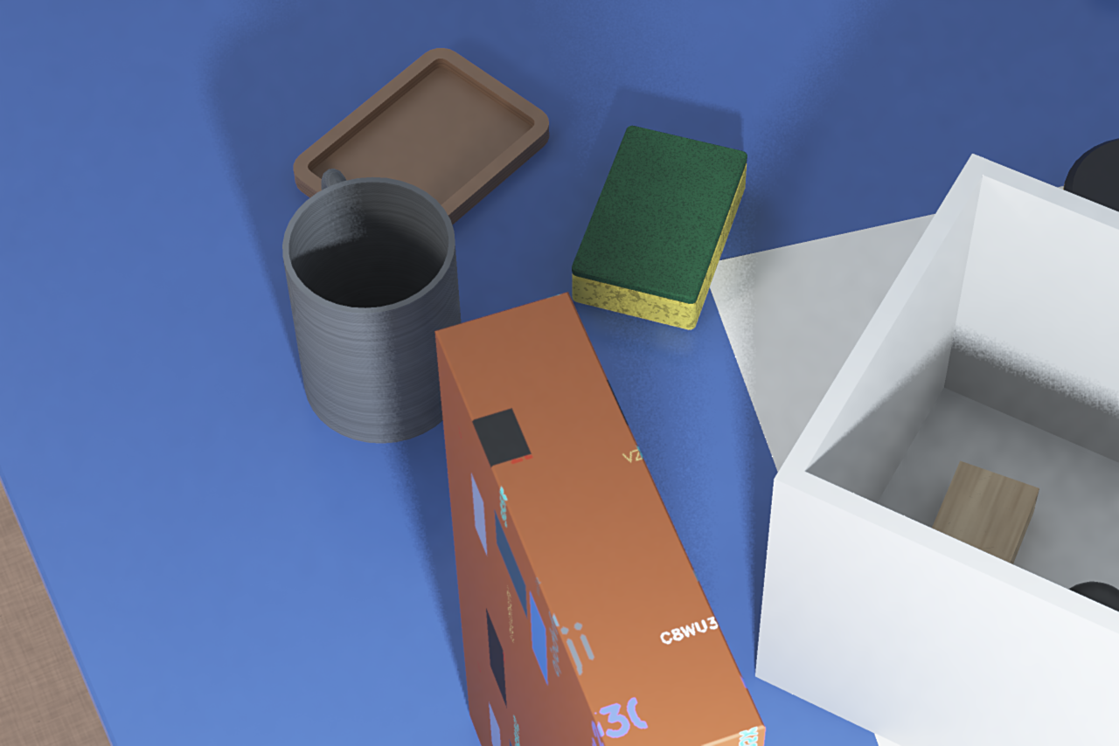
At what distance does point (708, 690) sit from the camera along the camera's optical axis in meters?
0.882

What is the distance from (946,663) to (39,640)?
124.1 centimetres

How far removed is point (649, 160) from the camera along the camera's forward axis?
1.373 m

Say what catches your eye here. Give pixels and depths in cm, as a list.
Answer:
- tray (433, 134): 141.9 cm

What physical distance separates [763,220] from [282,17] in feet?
0.991

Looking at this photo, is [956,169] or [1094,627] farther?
[956,169]

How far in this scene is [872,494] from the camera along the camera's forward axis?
1.257 metres

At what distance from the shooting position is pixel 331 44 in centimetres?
146.2

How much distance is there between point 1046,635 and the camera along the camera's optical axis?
1.073 m

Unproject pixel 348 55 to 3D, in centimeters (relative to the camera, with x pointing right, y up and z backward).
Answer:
(-11.7, 17.6, -145.7)

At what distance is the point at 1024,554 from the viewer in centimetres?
126.1

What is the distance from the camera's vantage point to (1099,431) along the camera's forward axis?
1.279 metres

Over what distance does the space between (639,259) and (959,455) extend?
0.189 metres

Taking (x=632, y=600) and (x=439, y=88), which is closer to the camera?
(x=632, y=600)

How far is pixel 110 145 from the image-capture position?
1422mm

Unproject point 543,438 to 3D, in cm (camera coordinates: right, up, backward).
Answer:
(-0.6, -2.4, -94.2)

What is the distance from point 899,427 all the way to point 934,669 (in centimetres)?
15.1

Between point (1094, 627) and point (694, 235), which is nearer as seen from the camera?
point (1094, 627)
